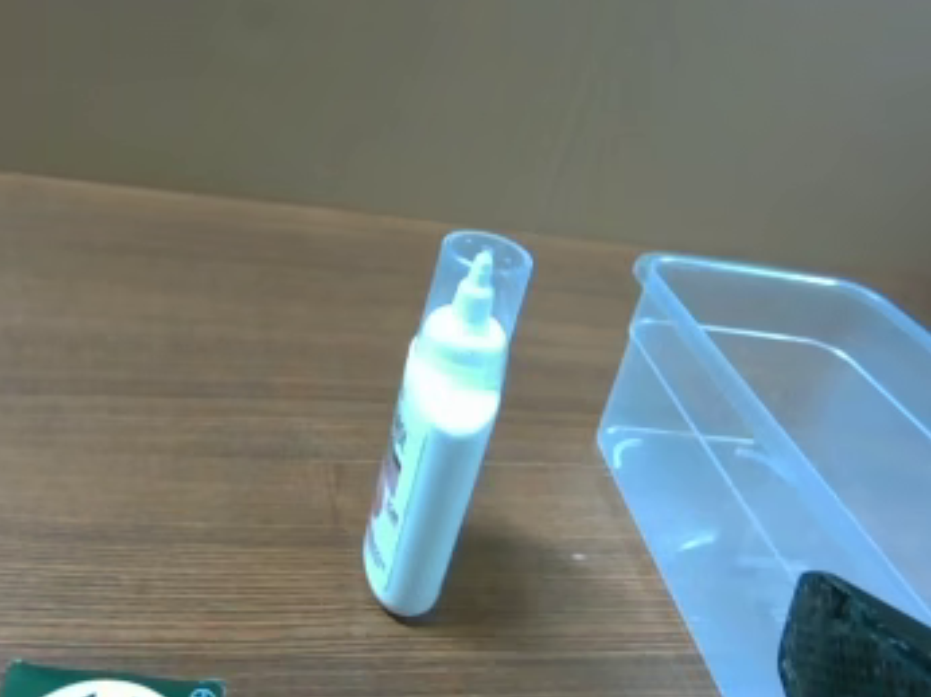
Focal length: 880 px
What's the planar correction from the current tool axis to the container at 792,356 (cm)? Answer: 20.6 cm right; 13.6 cm down
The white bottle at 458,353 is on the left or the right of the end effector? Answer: right
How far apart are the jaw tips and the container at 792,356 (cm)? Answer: 38.7 cm
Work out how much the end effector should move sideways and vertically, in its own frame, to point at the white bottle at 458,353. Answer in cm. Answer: 2.9 cm right; 6.2 cm down
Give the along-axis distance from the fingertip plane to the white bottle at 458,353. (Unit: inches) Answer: 6.7 in
